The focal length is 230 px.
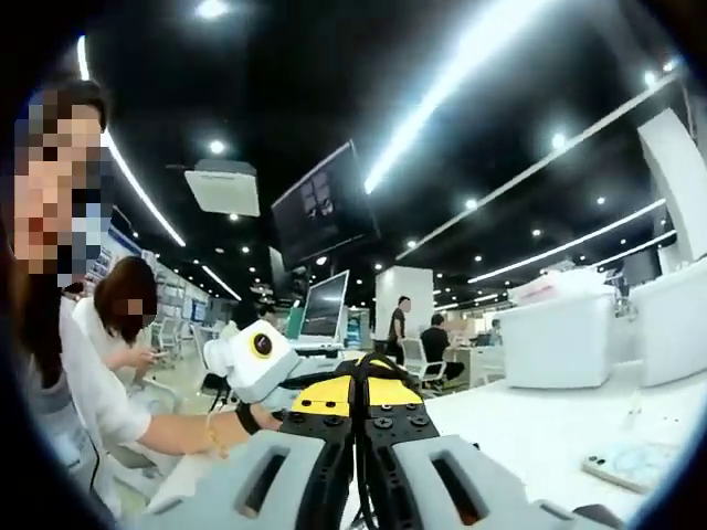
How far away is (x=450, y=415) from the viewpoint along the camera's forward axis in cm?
47.3

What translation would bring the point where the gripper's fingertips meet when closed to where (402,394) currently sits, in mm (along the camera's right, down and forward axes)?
(4, -2, -42)

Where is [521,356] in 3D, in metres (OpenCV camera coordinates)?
(0.502, 0.291, 0.589)

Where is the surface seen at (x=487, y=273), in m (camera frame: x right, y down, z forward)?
(3.023, 0.184, 5.253)

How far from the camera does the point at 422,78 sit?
1.49 m

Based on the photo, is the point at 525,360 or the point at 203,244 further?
the point at 203,244

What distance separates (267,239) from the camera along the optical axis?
4.18m

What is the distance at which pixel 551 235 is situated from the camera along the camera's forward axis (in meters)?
3.73

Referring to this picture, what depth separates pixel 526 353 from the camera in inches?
22.62

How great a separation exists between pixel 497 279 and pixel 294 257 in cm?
573.9

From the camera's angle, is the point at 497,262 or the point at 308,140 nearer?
the point at 308,140

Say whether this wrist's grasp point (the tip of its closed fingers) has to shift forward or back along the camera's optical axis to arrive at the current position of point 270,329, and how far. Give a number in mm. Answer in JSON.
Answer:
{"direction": "forward", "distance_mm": 94}

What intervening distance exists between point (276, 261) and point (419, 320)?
4.17 metres

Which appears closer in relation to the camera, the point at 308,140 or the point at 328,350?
the point at 328,350

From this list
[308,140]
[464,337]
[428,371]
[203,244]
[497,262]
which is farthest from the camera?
[497,262]

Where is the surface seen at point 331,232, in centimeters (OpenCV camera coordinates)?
(-12.7, -12.5, 85.7)

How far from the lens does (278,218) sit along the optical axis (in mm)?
1092

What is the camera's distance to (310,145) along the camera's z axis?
224.2cm

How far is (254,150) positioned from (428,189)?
2.33m

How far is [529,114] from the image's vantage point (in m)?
1.61

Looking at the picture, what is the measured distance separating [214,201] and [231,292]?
3606 millimetres

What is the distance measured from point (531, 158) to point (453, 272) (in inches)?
152.13

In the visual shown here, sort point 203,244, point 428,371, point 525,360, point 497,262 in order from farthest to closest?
point 497,262 > point 203,244 > point 428,371 > point 525,360

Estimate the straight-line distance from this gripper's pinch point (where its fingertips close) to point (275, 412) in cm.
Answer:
12.6

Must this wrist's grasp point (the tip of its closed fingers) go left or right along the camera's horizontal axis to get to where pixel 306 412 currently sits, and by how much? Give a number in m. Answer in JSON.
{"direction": "left", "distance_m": 0.032}

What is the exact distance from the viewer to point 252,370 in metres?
0.19

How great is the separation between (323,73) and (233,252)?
4.36m
